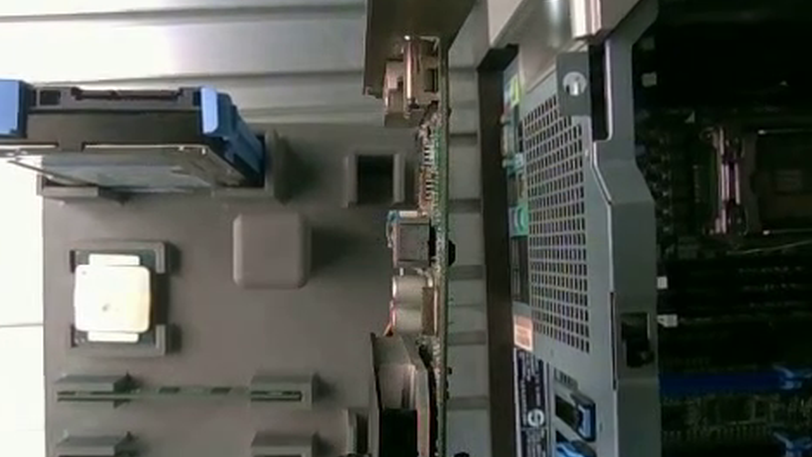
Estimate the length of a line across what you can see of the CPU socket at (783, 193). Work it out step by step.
Real size ≈ 7.1 cm
Opposite edges: (782, 118), (785, 239)
Size in the image = √((785 − 782)² + (239 − 118)²) = 121 px
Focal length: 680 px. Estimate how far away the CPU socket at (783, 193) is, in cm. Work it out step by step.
Depth = focal length × real size ÷ size in the image = 680 × 7.1 ÷ 121 = 39.9 cm
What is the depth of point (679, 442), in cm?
40.1
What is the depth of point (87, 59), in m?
0.41
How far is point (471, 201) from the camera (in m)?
0.41
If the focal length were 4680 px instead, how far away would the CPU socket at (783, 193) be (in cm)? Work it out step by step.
Depth = focal length × real size ÷ size in the image = 4680 × 7.1 ÷ 121 = 274.6 cm
